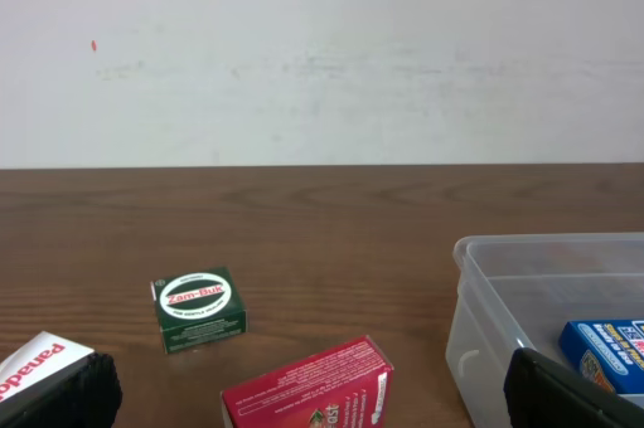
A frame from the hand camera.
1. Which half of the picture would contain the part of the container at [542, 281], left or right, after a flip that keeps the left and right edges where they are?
right
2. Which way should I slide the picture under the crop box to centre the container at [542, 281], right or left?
left
